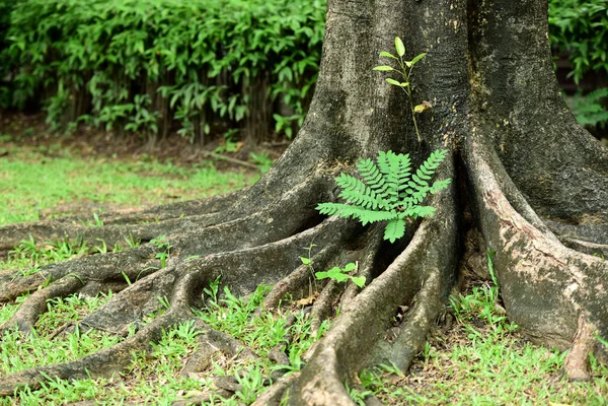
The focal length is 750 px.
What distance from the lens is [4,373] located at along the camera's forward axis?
13.2ft

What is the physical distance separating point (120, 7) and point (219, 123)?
1.92 m

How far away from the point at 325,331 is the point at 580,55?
602 cm

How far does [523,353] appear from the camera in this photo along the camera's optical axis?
152 inches

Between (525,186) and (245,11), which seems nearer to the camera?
(525,186)

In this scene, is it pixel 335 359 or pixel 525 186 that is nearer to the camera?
pixel 335 359

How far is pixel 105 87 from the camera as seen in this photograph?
1055cm

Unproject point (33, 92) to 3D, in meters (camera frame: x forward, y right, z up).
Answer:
(11.88, -4.27, 1.74)

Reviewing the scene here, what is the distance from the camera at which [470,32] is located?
491cm

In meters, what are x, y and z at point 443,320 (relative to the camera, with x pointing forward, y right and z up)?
(4.18, 0.78, -0.65)

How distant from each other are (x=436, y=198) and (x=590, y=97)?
189 inches

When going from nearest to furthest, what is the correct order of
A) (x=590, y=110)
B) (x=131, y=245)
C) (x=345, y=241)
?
(x=345, y=241), (x=131, y=245), (x=590, y=110)

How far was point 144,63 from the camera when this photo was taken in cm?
972

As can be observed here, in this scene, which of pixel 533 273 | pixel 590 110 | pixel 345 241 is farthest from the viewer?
pixel 590 110

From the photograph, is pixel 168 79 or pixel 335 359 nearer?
pixel 335 359

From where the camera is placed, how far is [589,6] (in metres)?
8.24

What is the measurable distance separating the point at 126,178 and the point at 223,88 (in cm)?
167

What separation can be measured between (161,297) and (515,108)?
2595 millimetres

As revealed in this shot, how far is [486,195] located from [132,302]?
225 cm

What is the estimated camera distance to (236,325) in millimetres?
4328

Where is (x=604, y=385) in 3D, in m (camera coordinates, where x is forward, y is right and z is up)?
(3.40, 1.36, -0.82)

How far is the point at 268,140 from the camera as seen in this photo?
972 centimetres

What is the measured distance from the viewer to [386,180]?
4.71 m
